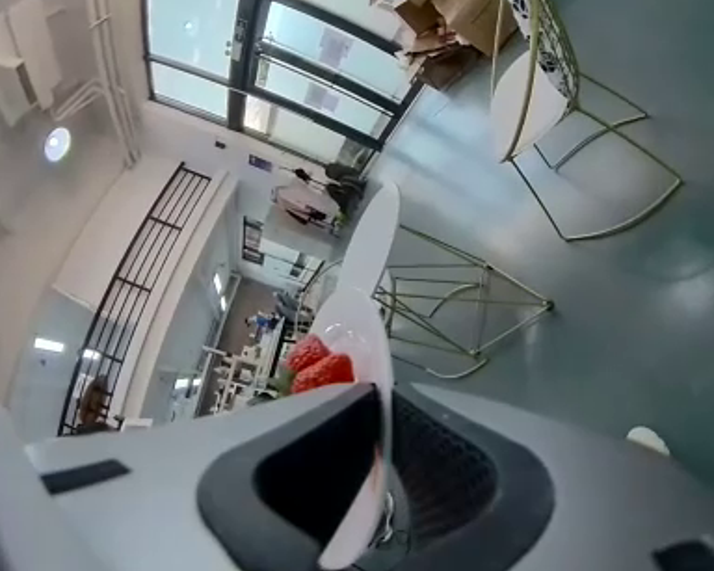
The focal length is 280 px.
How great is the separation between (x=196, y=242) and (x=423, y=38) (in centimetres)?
474.4

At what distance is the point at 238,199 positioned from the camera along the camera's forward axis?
19.324 feet

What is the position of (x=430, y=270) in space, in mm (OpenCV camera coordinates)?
(480, -94, 1788)

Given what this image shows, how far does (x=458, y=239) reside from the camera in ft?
5.255

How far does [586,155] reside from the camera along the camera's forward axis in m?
0.819

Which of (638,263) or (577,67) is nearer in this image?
(577,67)

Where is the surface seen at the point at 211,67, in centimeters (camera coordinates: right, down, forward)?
(-250.7, -344.6, 354.9)

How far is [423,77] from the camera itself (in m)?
2.402

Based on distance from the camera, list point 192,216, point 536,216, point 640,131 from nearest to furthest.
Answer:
point 640,131 < point 536,216 < point 192,216

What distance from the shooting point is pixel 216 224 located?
16.807ft

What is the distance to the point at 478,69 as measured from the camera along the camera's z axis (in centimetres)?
187.8

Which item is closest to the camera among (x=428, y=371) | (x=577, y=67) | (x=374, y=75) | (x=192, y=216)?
(x=577, y=67)

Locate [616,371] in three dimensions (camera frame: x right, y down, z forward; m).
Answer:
(0.725, 0.271, 0.597)

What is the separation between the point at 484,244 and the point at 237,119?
16.201 ft

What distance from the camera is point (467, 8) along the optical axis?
1.375 m

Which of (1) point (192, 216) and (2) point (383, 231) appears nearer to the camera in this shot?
(2) point (383, 231)

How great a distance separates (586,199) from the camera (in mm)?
803

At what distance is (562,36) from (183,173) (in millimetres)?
6555

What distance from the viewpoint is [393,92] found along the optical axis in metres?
3.354

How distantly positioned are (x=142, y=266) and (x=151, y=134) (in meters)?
2.734

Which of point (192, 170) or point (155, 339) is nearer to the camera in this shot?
point (155, 339)

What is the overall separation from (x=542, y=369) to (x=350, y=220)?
4.386m

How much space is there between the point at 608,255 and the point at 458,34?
2.314 metres
